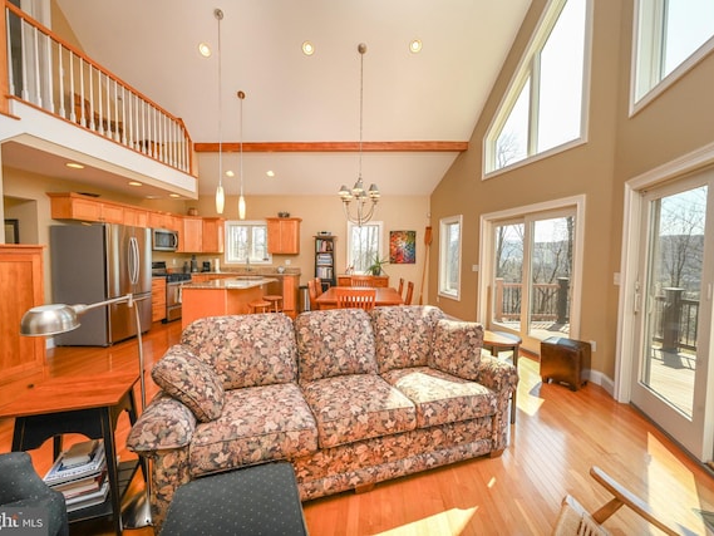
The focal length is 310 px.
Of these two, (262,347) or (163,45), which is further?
(163,45)

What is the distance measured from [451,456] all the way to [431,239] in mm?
5456

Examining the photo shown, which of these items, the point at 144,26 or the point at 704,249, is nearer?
the point at 704,249

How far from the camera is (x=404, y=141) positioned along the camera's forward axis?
5663 millimetres

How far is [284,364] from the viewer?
214 centimetres

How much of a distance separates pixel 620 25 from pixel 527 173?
157 cm

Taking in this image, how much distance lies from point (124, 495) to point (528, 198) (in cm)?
465

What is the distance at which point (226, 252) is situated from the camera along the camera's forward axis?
7.28m

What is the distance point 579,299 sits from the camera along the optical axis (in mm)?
3380

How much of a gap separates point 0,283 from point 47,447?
1.32 metres

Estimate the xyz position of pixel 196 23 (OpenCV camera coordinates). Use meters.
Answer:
(-2.15, -3.28, 4.26)

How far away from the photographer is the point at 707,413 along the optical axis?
195 centimetres

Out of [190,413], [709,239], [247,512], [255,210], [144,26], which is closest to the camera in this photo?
[247,512]

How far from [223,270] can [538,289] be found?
243 inches

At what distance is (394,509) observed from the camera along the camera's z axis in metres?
1.67

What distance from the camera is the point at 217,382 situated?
1.80 metres

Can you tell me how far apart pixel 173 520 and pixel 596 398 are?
3399 millimetres

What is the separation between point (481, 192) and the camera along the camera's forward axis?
5.11 m

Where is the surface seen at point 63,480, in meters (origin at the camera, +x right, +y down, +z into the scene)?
(-1.34, 0.97, 1.46)

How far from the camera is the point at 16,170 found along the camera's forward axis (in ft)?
12.8

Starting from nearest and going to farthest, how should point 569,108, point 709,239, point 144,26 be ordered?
point 709,239, point 569,108, point 144,26

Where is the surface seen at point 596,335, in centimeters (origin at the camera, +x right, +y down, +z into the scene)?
(247, 70, 319)
